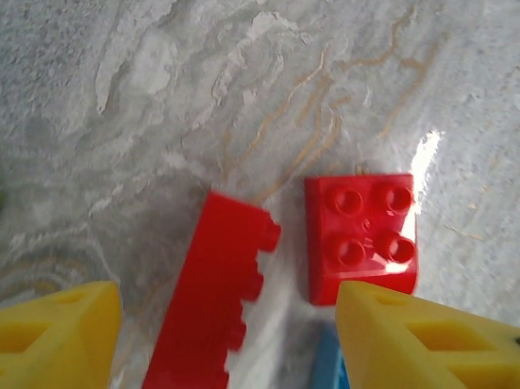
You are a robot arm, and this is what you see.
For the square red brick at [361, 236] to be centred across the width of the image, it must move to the left.
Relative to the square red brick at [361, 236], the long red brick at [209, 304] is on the left in the image.
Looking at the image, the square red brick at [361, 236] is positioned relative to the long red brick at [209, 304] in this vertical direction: up.
